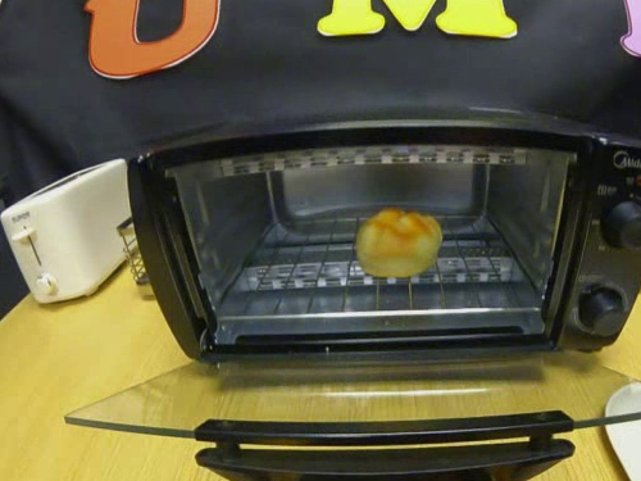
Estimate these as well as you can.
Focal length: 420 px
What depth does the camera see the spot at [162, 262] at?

Close to 0.255m.

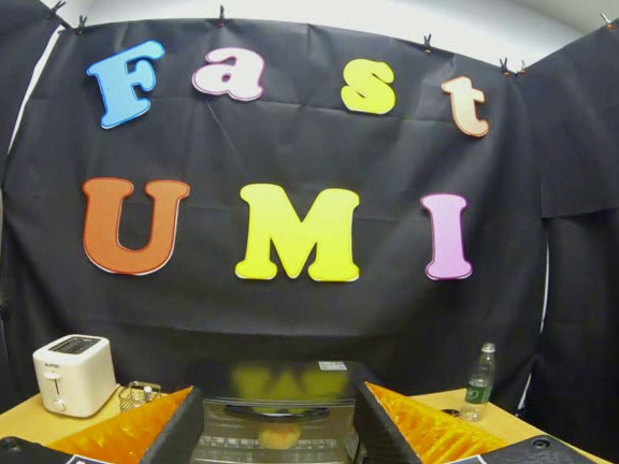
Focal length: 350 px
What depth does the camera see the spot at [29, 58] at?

Close to 0.682m.

